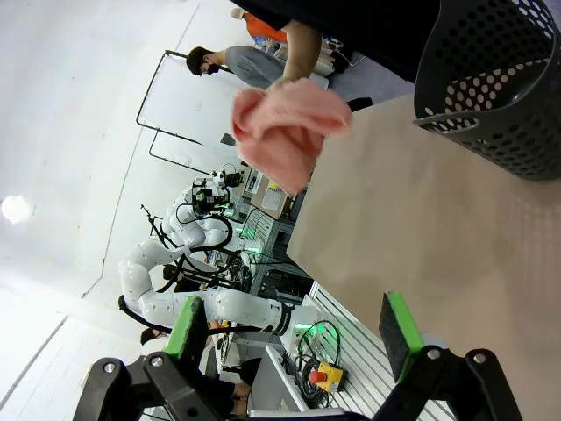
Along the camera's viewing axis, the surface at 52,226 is 3.56 meters out.
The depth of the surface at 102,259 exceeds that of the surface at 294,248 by 2.67 meters.
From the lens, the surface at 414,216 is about 0.64 meters away.
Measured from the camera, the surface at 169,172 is 3.89 meters away.
